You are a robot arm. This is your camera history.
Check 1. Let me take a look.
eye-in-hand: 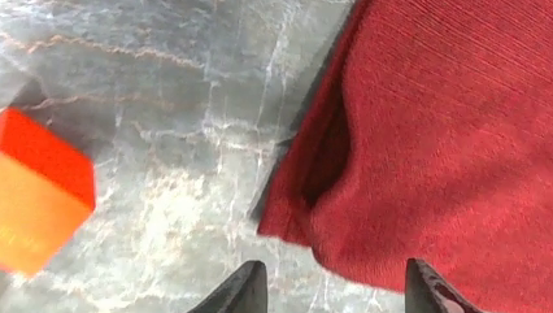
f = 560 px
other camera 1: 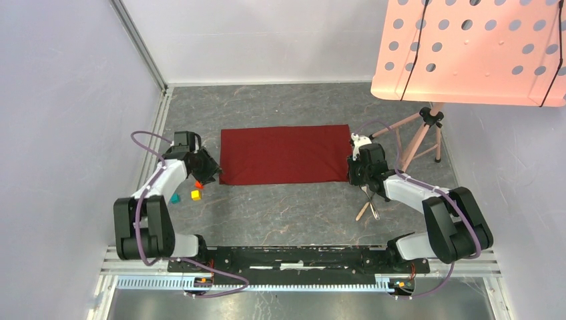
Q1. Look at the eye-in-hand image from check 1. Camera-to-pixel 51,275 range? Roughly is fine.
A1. about 17 cm

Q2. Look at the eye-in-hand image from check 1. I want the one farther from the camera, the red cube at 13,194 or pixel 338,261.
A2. pixel 338,261

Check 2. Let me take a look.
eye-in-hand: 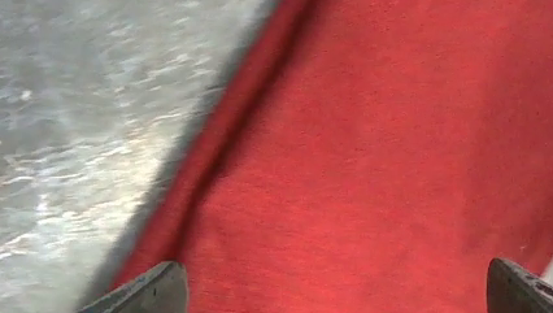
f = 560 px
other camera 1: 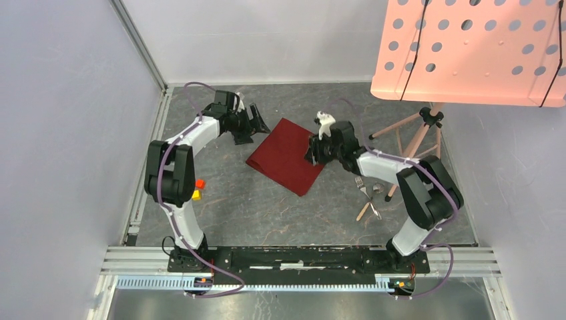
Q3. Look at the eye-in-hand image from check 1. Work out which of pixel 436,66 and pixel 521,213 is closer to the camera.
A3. pixel 436,66

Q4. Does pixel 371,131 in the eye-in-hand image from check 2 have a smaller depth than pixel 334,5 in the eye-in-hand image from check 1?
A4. no

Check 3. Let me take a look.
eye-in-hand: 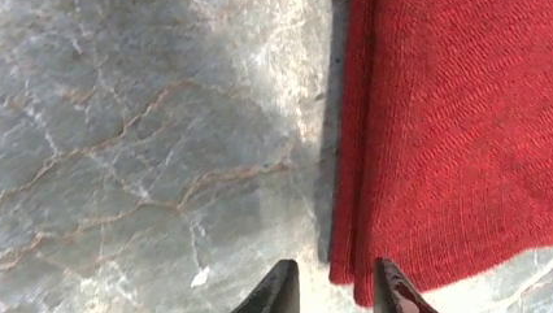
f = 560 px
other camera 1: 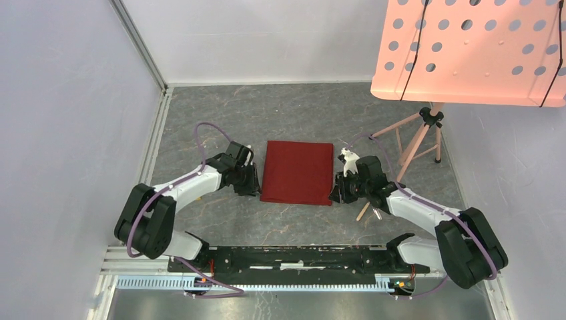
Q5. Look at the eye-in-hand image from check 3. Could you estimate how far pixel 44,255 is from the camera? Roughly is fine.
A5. about 15 cm

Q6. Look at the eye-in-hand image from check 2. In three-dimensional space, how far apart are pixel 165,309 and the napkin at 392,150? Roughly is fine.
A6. about 14 cm

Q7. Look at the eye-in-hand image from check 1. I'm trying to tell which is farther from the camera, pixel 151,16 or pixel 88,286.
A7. pixel 88,286

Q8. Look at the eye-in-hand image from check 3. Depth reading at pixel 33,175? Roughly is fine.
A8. about 14 cm

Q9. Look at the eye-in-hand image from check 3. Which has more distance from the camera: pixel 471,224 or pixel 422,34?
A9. pixel 471,224

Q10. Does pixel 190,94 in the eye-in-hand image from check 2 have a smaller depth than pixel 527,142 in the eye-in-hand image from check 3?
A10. no

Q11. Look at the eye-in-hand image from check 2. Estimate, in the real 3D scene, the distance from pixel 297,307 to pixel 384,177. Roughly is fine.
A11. about 7 cm

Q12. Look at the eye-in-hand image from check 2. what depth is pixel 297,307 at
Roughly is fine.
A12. about 24 cm

